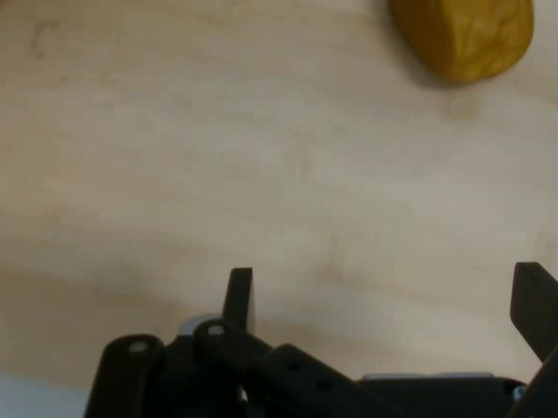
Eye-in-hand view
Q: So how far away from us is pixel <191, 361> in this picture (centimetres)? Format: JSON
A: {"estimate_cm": 13.7}
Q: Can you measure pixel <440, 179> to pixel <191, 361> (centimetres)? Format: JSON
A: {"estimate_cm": 20.3}
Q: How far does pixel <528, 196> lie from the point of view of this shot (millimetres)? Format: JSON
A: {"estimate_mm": 307}
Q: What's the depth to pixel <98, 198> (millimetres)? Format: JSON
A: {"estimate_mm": 284}
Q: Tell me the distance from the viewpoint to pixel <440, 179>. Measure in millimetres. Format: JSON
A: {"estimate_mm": 304}
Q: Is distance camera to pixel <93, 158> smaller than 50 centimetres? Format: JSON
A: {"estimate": true}
